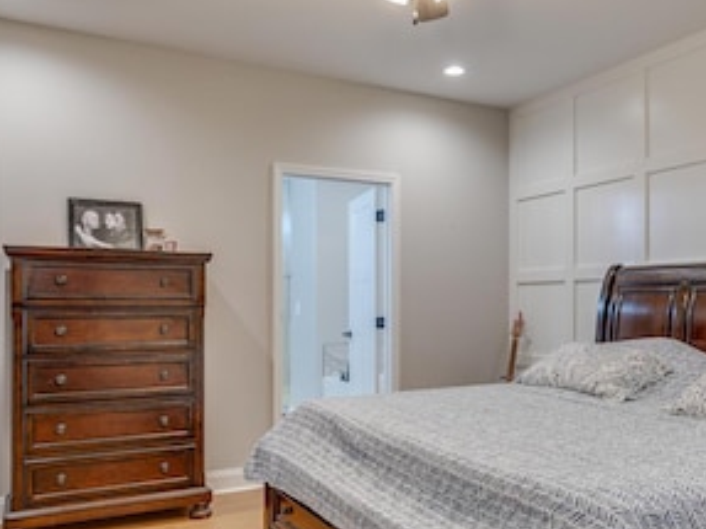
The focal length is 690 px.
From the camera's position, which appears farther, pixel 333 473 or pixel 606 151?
pixel 606 151

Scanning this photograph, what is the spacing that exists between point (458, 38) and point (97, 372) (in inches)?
107

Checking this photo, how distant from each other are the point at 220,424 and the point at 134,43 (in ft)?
7.75

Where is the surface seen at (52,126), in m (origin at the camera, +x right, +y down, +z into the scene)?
(-1.67, -0.76, 4.07)

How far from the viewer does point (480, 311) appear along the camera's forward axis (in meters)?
5.25

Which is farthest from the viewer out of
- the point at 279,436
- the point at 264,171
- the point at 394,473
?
the point at 264,171

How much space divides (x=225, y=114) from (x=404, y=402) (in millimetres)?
2367

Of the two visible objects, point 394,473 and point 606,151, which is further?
point 606,151

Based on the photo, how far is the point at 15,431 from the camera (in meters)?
3.53

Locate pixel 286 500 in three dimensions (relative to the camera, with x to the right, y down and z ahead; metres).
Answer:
(-0.28, 1.02, 2.94)

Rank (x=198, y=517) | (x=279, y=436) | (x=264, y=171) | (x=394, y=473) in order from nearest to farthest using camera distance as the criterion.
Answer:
1. (x=394, y=473)
2. (x=279, y=436)
3. (x=198, y=517)
4. (x=264, y=171)

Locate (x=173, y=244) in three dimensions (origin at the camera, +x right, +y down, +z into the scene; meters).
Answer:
(-1.07, -0.11, 4.27)

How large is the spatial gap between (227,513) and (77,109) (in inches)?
97.0

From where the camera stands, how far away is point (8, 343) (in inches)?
152

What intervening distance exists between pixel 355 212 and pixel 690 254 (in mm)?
2597

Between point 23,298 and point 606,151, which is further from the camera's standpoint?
point 606,151

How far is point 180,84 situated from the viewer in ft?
14.4

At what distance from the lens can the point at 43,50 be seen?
406cm

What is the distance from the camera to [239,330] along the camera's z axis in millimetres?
4474

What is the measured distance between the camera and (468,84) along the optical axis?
4.87 metres

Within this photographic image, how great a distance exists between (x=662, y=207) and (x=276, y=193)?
2.41 m

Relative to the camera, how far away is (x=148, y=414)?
3.79 metres

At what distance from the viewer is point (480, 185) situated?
530 centimetres
